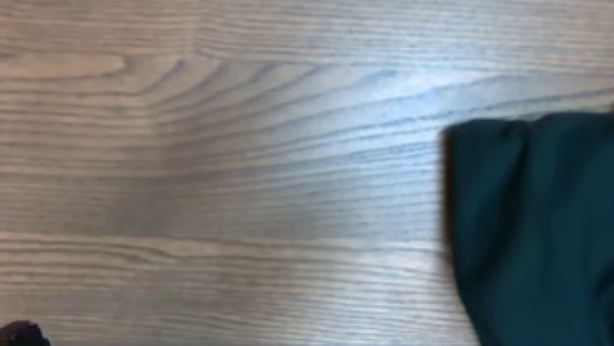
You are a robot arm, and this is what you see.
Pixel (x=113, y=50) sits 412 millimeters from the camera.
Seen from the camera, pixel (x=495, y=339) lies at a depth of 398 millimeters.
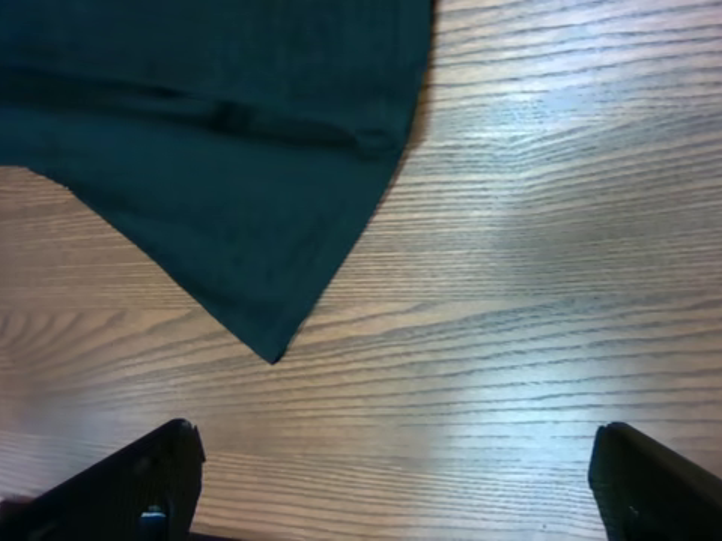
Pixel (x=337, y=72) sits 283 millimeters from the camera.
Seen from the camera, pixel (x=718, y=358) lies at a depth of 241 millimeters.
